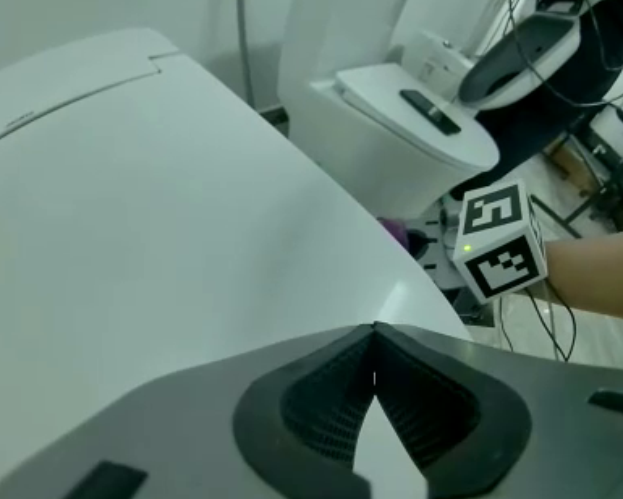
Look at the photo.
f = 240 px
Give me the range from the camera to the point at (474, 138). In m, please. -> 0.492 m
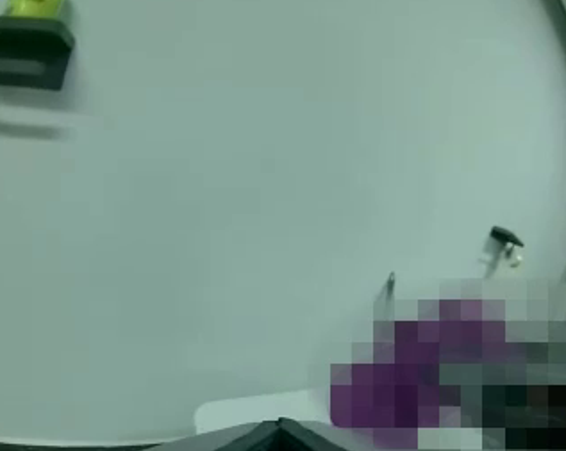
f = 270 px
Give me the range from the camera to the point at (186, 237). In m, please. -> 0.564 m
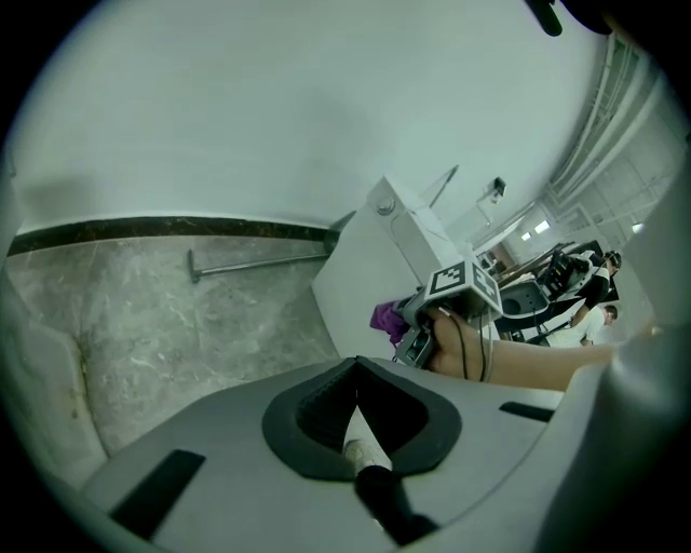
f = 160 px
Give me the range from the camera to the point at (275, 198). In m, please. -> 0.541 m
